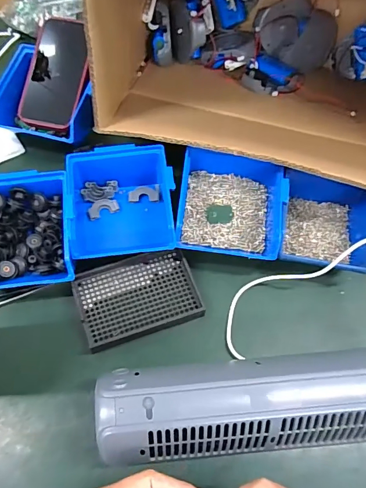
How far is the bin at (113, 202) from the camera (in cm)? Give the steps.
Edge pixels: (120, 145), (120, 256)
Physical size: about 13.4 cm
Size in the image = 256 - 145 = 111 px
Focal length: about 380 px
Depth = focal length * physical size / size in the image = 380 * 13.4 / 111 = 45.9 cm
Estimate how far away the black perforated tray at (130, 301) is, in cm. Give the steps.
Edge pixels: (80, 318), (193, 280)
Physical size: about 13.7 cm
Size in the image = sqrt((193 - 80)^2 + (318 - 280)^2) = 119 px
Depth = focal length * physical size / size in the image = 380 * 13.7 / 119 = 43.7 cm
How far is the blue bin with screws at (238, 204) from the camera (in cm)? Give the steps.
Edge pixels: (179, 197), (283, 211)
Physical size: about 12.3 cm
Size in the image = sqrt((283 - 179)^2 + (211 - 197)^2) = 105 px
Depth = focal length * physical size / size in the image = 380 * 12.3 / 105 = 44.5 cm
